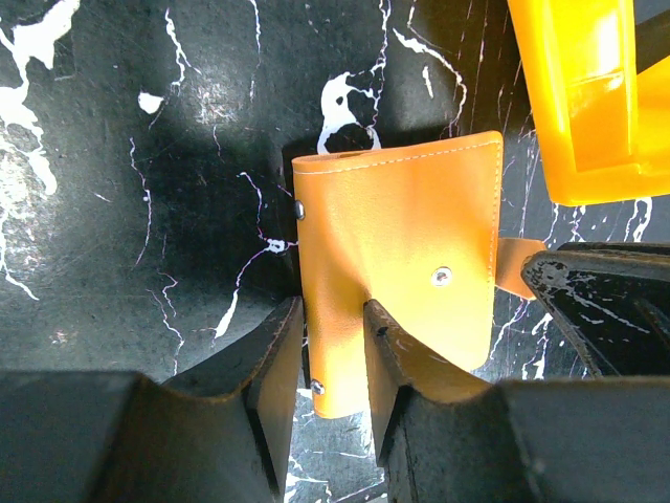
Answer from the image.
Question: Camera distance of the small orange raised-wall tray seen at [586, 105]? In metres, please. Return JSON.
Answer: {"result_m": 0.127}

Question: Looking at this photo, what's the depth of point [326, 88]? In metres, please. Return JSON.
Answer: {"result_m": 0.128}

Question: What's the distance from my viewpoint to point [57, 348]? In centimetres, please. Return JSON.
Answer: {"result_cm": 12.3}

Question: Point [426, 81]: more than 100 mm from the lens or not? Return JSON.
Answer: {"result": true}

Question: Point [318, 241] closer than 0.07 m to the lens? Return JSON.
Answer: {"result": false}

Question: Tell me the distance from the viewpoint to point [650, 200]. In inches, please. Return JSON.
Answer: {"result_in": 8.9}

